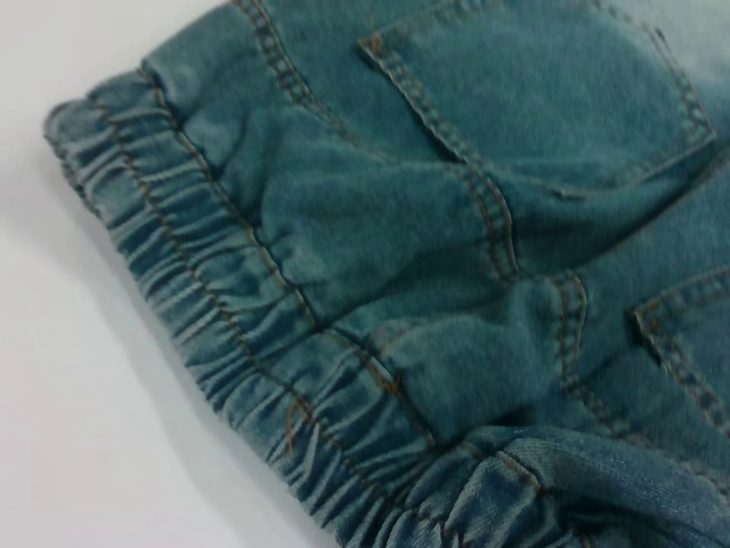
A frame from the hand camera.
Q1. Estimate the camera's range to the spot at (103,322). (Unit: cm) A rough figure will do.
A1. 25 centimeters

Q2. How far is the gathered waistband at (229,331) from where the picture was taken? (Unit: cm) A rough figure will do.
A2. 24 centimeters

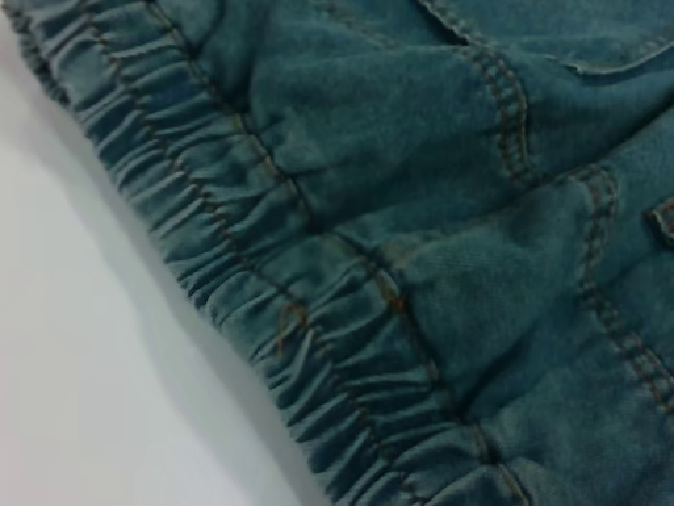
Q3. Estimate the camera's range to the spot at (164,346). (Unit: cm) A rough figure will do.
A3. 24 centimeters

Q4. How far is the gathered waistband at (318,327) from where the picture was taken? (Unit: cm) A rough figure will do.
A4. 23 centimeters

